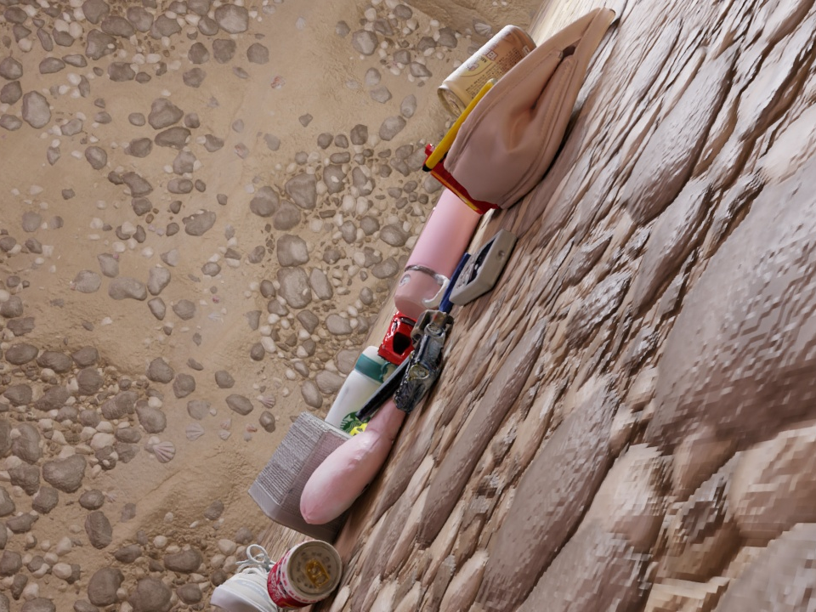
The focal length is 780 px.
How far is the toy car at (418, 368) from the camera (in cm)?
76.1
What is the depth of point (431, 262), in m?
1.042
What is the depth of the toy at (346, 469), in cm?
81.3
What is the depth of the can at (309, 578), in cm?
74.0
